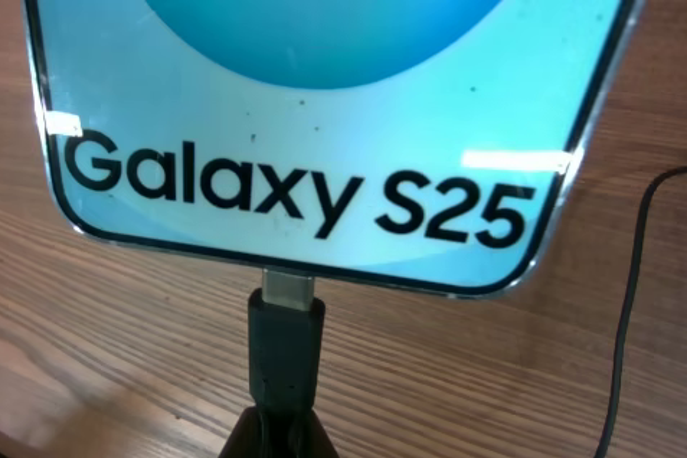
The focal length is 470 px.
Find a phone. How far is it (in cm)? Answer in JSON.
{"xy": [319, 137], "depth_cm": 5.8}
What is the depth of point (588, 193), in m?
0.289
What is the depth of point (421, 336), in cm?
32.1
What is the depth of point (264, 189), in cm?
6.2
